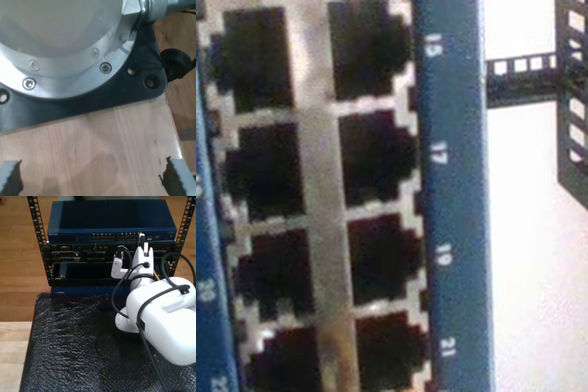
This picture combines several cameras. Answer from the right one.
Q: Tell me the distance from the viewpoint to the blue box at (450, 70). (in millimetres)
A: 140 mm.
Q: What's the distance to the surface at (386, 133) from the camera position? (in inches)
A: 5.6 in.
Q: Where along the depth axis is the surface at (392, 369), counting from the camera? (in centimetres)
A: 15.3 cm.
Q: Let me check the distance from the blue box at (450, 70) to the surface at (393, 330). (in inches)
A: 1.4 in.
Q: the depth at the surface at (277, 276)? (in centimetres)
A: 14.5 cm.
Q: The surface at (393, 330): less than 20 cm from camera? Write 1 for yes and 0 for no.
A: 1
